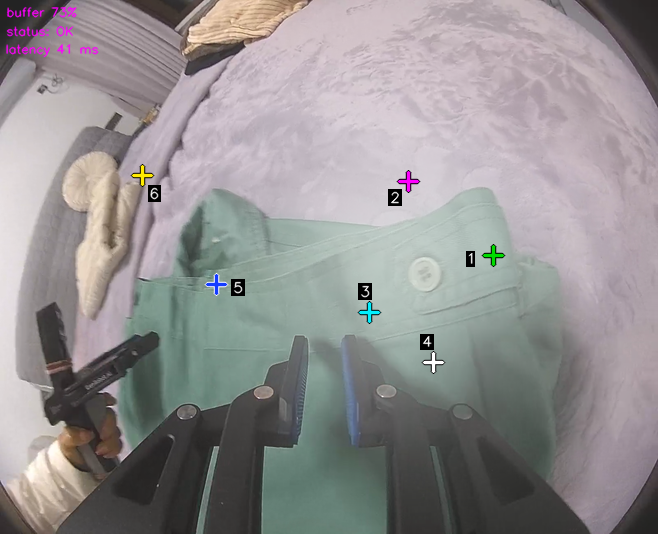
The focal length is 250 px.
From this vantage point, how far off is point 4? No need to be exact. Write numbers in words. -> twelve centimetres
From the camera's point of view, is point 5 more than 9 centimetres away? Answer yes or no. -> yes
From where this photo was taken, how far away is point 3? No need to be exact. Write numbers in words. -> fourteen centimetres
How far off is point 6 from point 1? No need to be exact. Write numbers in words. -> seventy-one centimetres
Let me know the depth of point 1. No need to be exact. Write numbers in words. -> ten centimetres
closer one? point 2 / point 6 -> point 2
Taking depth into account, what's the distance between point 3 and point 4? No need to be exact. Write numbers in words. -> five centimetres
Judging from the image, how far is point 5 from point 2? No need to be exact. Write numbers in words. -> seventeen centimetres
